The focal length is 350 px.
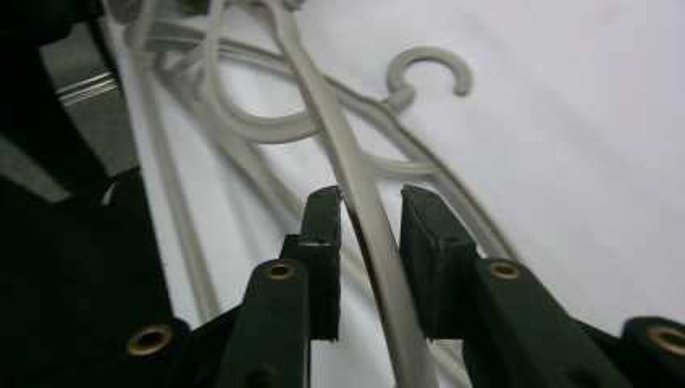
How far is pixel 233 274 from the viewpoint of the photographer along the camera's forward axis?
209 mm

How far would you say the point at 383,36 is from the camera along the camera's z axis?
0.302 metres

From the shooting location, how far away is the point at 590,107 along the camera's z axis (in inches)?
9.96

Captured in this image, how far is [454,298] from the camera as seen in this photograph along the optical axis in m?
0.077

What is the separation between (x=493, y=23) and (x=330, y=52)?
144 mm

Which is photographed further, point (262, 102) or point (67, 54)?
point (67, 54)

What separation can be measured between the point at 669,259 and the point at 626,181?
0.052 metres

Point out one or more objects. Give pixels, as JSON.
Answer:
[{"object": "bar", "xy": [370, 201]}]

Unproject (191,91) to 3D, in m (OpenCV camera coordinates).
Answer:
(-0.121, -0.082, 0.282)

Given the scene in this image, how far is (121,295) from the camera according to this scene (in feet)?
0.822

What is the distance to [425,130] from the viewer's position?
0.830 ft

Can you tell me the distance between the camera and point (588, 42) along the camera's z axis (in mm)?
283

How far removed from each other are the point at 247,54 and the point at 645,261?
31.1 cm

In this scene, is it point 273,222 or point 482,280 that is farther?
point 273,222

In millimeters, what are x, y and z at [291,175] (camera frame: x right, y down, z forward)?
(-34, -12, 241)

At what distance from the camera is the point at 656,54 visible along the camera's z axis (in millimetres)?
272

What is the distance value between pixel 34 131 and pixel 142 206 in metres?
0.185

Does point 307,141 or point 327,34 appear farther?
point 327,34
